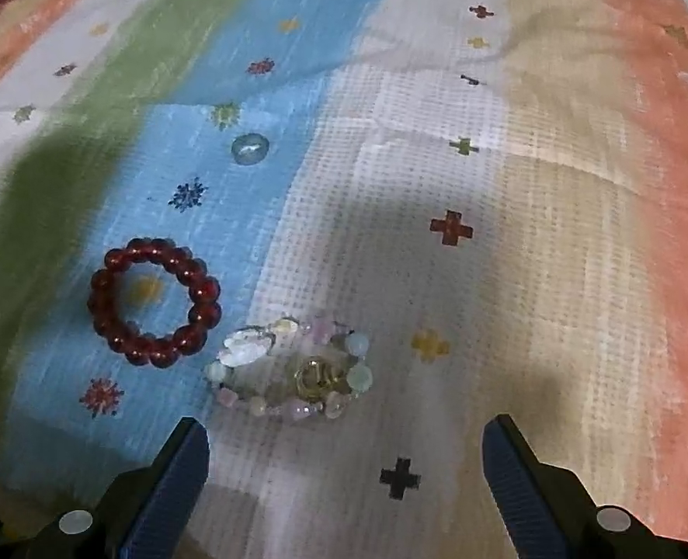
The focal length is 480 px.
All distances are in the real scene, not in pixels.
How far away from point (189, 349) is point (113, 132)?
0.561 ft

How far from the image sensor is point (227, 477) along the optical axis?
0.181 meters

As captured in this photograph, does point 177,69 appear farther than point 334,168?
Yes

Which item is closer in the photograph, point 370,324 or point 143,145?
point 370,324

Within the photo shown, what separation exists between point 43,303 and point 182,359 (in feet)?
0.314

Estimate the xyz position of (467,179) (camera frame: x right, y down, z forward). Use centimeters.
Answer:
(6.4, -5.2, 23.8)

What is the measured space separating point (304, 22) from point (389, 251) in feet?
0.704

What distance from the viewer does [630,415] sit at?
17.9 centimetres

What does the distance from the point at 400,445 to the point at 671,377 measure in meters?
0.134

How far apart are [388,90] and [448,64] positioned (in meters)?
0.050

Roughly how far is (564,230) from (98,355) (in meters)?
0.240

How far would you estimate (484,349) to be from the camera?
19.7cm

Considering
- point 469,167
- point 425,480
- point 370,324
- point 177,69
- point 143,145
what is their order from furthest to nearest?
point 177,69 → point 143,145 → point 469,167 → point 370,324 → point 425,480

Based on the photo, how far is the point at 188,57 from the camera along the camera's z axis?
1.037 ft

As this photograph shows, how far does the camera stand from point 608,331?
0.644 feet

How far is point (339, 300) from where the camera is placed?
0.700ft

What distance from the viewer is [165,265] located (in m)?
0.232

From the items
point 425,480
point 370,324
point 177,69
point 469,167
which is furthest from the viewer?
point 177,69

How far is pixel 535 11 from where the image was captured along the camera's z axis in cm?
32.3

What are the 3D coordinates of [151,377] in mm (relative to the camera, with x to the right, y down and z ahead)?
(-89, 44, 204)

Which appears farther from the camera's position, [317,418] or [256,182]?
[256,182]

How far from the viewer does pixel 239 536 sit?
0.553 ft

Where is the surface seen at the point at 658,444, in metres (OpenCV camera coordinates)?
(0.141, 0.072, 0.171)
